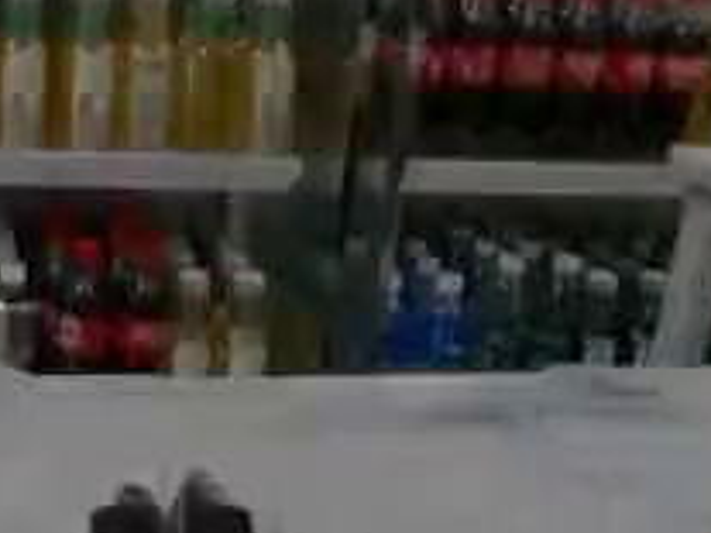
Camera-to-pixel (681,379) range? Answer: 2.2 feet
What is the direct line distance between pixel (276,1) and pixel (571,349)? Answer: 2.0 feet
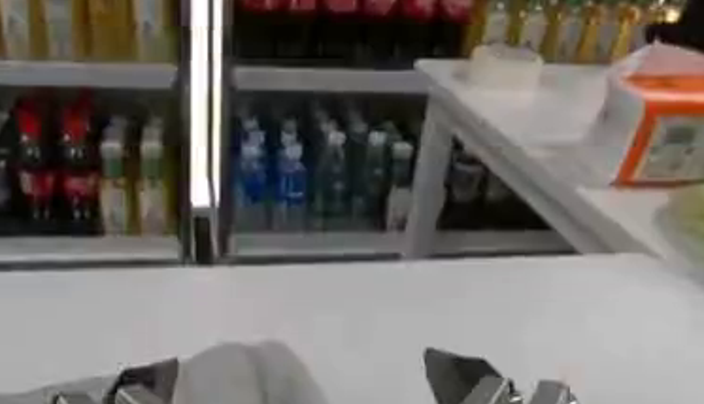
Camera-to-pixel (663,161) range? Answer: 2.0 feet
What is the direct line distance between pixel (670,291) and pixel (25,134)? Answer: 3.3 feet
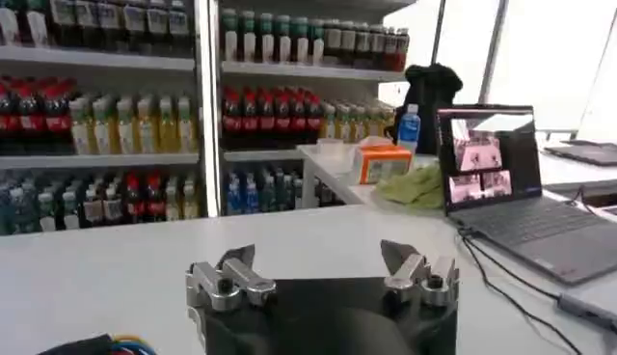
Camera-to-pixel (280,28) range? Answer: 4.3 feet
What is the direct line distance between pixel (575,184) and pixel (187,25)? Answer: 4.8 feet
